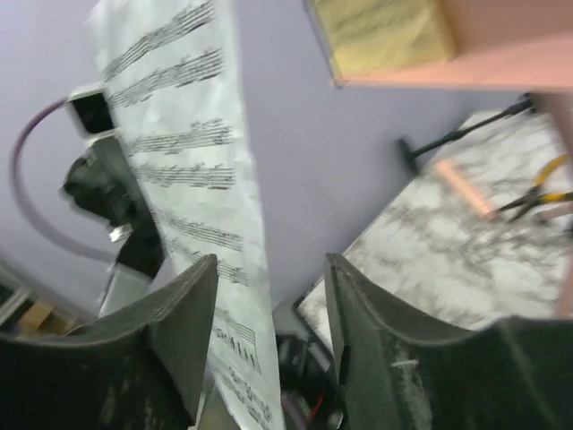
The spot at pixel x=411, y=75 sits 9.5 inches from the camera.
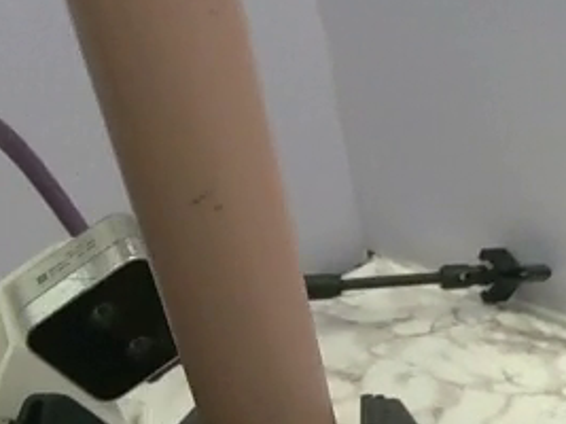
The spot at pixel x=403, y=34 sits 31.0 inches from the camera.
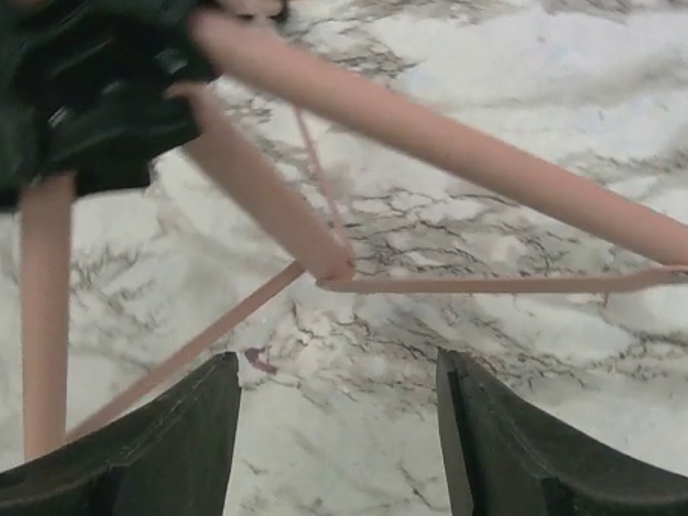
The spot at pixel x=401, y=158 sits 14.1 inches from the camera.
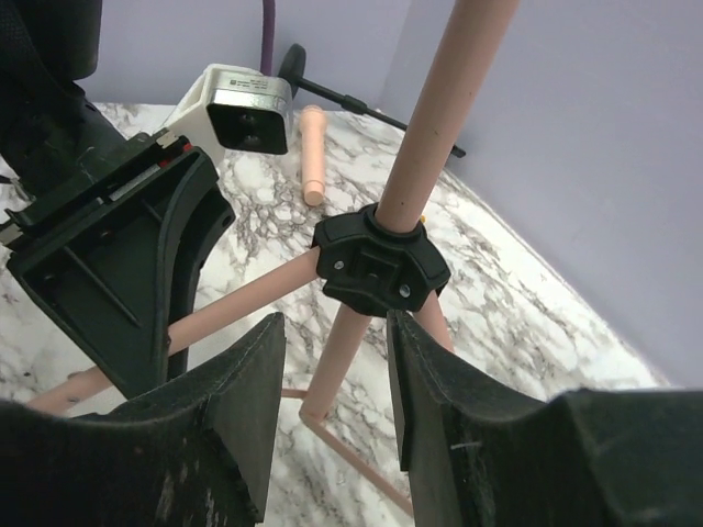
The spot at pixel x=289, y=213 sits 21.8 inches from the camera.
